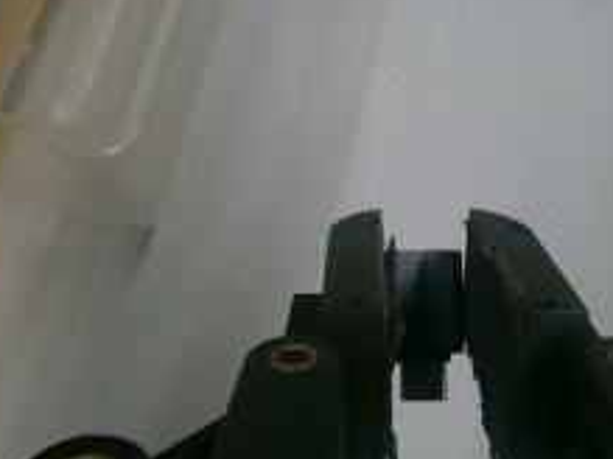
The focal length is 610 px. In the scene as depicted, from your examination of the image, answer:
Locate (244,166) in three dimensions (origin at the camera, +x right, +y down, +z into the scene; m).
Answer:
(-0.023, -0.024, 0.237)

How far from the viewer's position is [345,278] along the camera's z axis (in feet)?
0.28

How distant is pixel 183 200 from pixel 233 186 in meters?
0.02

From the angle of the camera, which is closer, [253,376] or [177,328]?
[253,376]

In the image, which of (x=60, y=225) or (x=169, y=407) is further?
(x=60, y=225)

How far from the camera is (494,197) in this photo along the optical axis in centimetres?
22.3

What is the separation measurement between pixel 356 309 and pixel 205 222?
160 millimetres

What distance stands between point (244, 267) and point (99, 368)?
0.198ft

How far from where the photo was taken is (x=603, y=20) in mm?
240

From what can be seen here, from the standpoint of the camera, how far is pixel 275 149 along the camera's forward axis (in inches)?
9.35

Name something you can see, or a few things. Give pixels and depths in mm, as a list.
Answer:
- small black block [426,314]: 91 mm

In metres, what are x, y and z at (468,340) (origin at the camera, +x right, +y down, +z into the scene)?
(0.025, 0.017, 0.093)

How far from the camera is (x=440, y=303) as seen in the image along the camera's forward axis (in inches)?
3.63

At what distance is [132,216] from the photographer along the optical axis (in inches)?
9.07

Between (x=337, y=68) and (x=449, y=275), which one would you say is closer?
(x=449, y=275)

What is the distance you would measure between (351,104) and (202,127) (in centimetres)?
5.9

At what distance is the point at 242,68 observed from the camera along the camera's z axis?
0.25 m

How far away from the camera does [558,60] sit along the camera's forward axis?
0.24 meters
